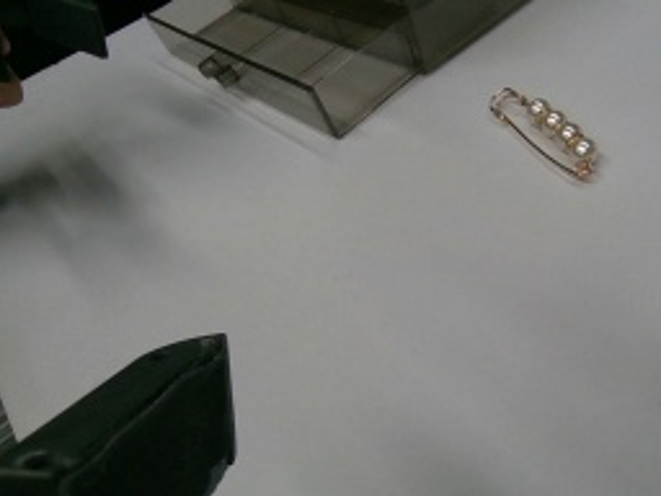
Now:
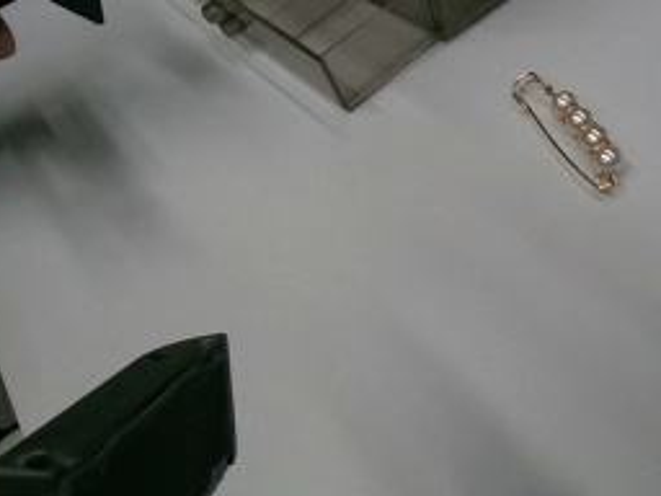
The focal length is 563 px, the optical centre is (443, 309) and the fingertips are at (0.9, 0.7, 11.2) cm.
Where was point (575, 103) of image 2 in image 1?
[549, 107]
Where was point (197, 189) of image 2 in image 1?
[198, 216]
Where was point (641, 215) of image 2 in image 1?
[621, 200]
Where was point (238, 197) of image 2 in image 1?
[237, 219]
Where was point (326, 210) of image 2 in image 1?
[320, 222]
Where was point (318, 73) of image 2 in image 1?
[309, 107]
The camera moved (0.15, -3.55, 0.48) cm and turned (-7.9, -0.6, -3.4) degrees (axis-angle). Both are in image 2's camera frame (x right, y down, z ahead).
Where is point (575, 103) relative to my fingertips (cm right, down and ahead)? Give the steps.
In image 1: (549, 107)
Lens distortion: small
With the camera's turn undone = (549, 107) rotated by (7.9, 0.6, 3.4) degrees = (577, 21)
Shift in y = 21 - 103 = -82 px
Pixels from centre = 21 - 309 = -288 px
Depth = (focal length · move down - pixels from centre · move ahead) / shift = (563 · (-3.55) - (-288) · 0.48) / (-82) = (-1998.65 - (-138.24)) / (-82) = -1860.41 / (-82) = 22.7 cm
Right of the camera = (x - centre x) · depth / focal length = (575 - 443) · 22.7 / 563 = 5.3 cm
Down from the camera = (y - centre y) · depth / focal length = (103 - 309) · 22.7 / 563 = -8.3 cm
Offset = (right, down, depth) - fingertips = (5.3, -8.3, 22.7) - (0.9, 0.7, 11.2) = (4.4, -9.0, 11.5) cm
Between the fingers? no
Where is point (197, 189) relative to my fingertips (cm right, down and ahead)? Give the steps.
In image 1: (198, 216)
Lens distortion: small
With the camera's turn undone = (198, 216) rotated by (7.9, 0.6, 3.4) degrees = (205, 120)
Shift in y = 120 - 189 = -69 px
Pixels from centre = 120 - 309 = -189 px
Depth = (focal length · move down - pixels from centre · move ahead) / shift = (563 · (-3.55) - (-189) · 0.48) / (-69) = (-1998.65 - (-90.72)) / (-69) = -1907.93 / (-69) = 27.7 cm
Right of the camera = (x - centre x) · depth / focal length = (197 - 443) · 27.7 / 563 = -12.1 cm
Down from the camera = (y - centre y) · depth / focal length = (189 - 309) · 27.7 / 563 = -5.9 cm
Offset = (right, down, depth) - fingertips = (-12.1, -5.9, 27.7) - (0.9, 0.7, 11.2) = (-13.0, -6.6, 16.5) cm
Between the fingers? no
